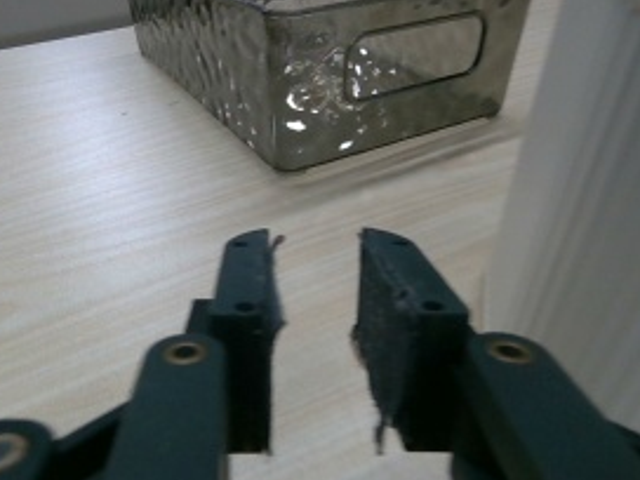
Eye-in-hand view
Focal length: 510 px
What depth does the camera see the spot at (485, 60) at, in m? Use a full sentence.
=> The camera is separated from the spot at (485, 60) by 0.278 metres.
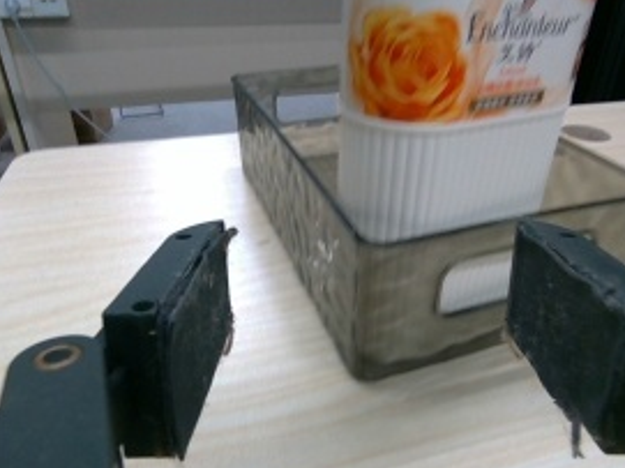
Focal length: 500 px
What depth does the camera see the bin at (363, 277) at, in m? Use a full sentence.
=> The camera is separated from the bin at (363, 277) by 0.197 metres.
